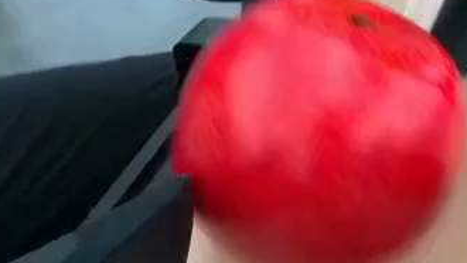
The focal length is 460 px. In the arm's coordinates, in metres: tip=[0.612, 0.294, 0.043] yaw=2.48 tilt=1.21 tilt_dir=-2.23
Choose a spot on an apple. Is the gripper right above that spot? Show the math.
Apple: pixel (320, 132)
Spot straight below the gripper: (344, 189)
Offset right in the picture ≈ -0.006 m
Offset up in the picture ≈ -0.001 m
Picture right, in the arm's axes = (cos(yaw), sin(yaw)) = (cos(2.48), sin(2.48)) = (-0.789, 0.614)
Picture up, in the arm's axes = (-sin(yaw), cos(yaw)) = (-0.614, -0.789)
Move = offset right · picture right + offset up · picture up = -0.006 · (-0.789, 0.614) + (-0.001) · (-0.614, -0.789) = (0.005, -0.003) m
Goal = tip + move = (0.612, 0.294) + (0.005, -0.003) = (0.617, 0.291) m
Length of the move = √(0.005² + (-0.003)²) = 0.006 m
Lined up (within 0.02 m)? 0.006 < 0.02, so yes
